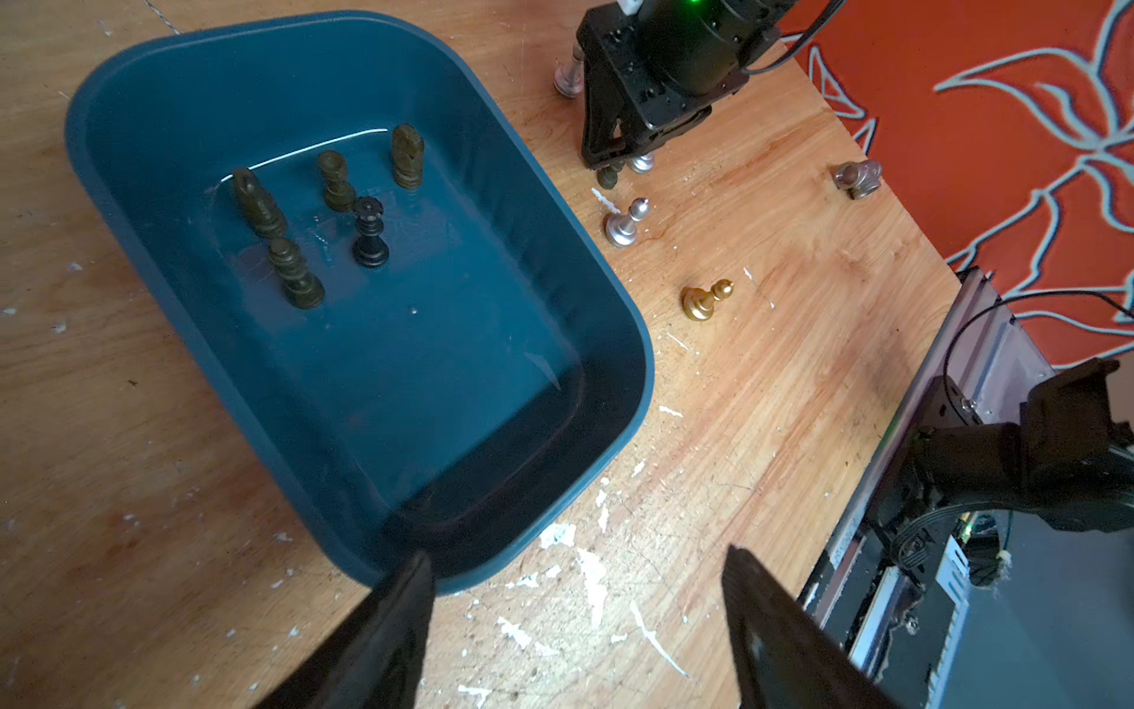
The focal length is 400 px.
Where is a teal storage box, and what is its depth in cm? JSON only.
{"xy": [429, 368], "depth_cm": 22.4}
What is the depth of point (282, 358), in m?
0.200
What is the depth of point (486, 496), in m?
0.216
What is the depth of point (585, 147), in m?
0.296
